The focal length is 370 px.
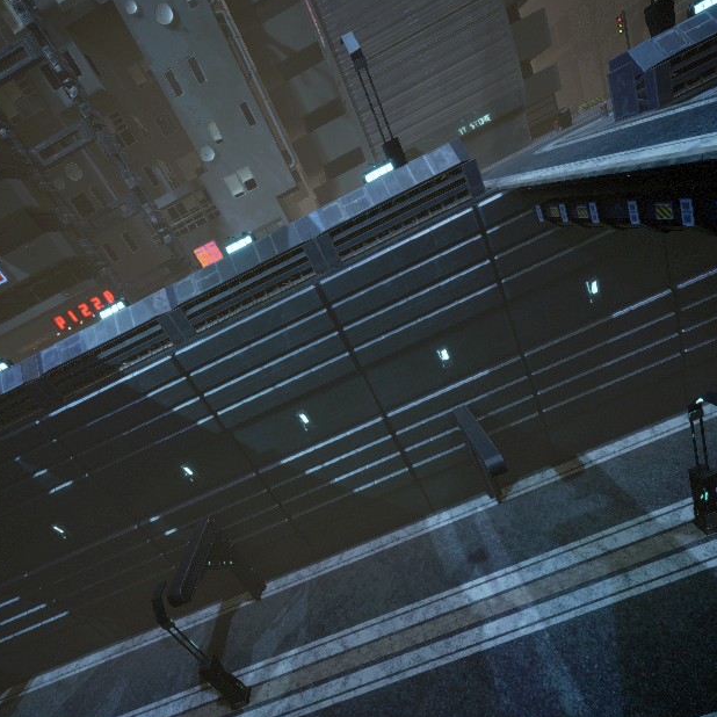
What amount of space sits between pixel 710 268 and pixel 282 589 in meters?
22.4

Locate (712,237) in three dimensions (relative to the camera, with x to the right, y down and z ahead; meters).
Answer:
(12.95, -4.43, 13.68)

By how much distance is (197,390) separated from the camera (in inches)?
567

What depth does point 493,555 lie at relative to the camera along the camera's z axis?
14.5m

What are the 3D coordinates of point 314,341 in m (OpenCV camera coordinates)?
(-1.63, -0.63, 13.90)

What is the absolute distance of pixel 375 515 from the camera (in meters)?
17.3

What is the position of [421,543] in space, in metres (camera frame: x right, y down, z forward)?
(2.77, 8.12, 16.35)

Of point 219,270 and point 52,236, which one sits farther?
point 52,236

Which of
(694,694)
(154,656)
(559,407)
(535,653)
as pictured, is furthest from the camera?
(154,656)

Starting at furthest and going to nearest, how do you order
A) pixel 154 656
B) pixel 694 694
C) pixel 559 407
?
pixel 154 656 > pixel 559 407 > pixel 694 694

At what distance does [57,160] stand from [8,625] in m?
24.1

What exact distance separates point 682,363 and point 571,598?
10379mm

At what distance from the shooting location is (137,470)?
15.3m

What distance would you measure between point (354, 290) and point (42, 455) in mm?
14047

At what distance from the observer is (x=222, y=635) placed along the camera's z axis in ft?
54.9

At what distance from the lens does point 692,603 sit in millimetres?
10793

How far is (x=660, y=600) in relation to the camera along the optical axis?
11163mm

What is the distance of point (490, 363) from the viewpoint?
15122 mm

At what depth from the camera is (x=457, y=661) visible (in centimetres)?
1202

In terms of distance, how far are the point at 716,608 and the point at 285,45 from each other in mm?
31355

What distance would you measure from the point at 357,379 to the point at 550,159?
10.4 m

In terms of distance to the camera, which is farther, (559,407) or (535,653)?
(559,407)

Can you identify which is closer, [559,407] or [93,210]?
[559,407]
